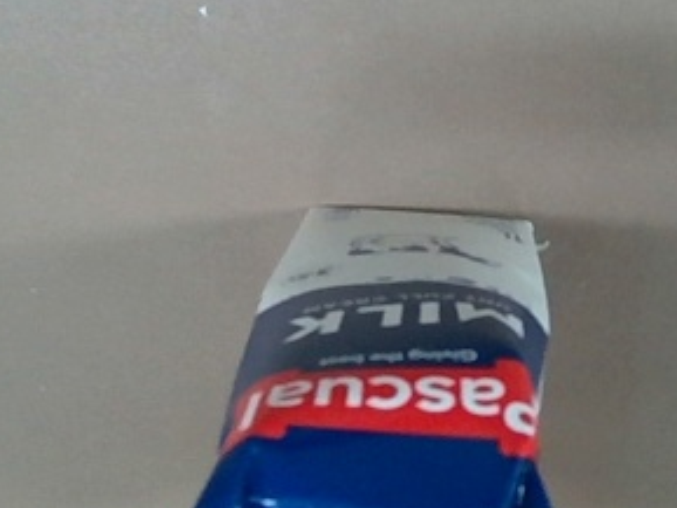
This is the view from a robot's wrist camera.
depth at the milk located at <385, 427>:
137 millimetres
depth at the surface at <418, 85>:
294 millimetres
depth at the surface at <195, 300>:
323 millimetres
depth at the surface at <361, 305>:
182 millimetres
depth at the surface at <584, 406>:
319 millimetres
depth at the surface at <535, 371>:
161 millimetres
